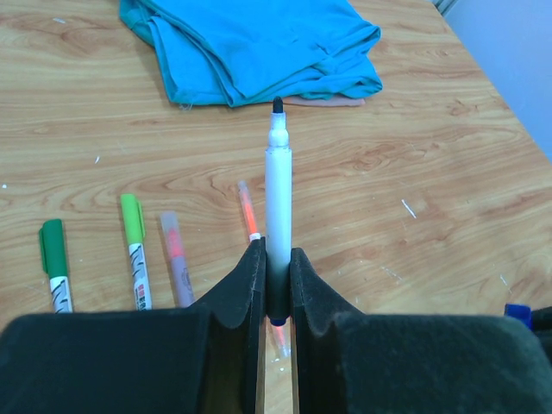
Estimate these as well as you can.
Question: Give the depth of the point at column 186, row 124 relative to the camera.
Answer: 32.4 cm.

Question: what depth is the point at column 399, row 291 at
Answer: 32.9 cm.

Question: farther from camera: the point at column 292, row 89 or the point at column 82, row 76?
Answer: The point at column 292, row 89.

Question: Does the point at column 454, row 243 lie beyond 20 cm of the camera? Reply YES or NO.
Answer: YES.

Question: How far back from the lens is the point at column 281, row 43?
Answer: 38.5 cm.

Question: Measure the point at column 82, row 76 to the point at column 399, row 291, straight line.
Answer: 36.1 cm.

